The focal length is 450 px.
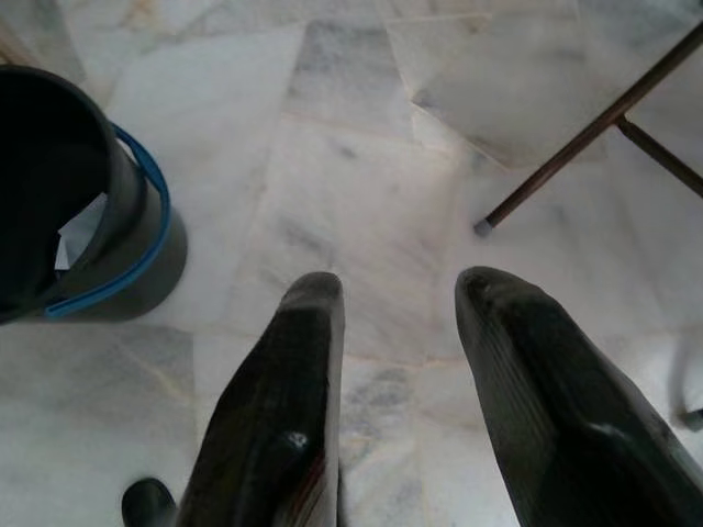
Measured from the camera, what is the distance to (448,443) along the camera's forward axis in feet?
2.130

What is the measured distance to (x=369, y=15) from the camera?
0.840 m

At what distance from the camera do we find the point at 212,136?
78.7 cm

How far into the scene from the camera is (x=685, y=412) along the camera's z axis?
671 mm

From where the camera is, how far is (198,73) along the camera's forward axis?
824mm

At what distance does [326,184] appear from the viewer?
2.472 ft

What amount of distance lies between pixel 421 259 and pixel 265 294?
256mm

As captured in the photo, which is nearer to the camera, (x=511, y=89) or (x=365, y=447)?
(x=365, y=447)

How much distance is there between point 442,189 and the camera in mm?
753

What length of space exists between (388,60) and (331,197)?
290 mm

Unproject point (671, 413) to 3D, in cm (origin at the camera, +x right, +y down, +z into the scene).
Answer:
(47.9, 22.7, 67.1)

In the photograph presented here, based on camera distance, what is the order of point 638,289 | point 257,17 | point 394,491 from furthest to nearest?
point 257,17 → point 638,289 → point 394,491

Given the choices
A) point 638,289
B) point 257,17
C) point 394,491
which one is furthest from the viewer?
point 257,17

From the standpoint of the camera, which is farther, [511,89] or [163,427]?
[511,89]

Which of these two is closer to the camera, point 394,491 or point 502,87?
point 394,491

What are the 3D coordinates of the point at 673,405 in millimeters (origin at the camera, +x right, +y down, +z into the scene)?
(485, 216, 674)

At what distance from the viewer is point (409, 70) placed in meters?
0.815

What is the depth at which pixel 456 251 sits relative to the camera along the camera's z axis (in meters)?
0.724

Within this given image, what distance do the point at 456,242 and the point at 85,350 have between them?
0.612 m

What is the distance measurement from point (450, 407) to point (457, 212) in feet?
1.021

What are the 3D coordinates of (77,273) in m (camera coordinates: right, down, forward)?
(-0.268, 0.011, 0.431)

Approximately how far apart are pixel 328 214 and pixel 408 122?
0.223 m

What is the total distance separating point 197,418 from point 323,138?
1.630ft
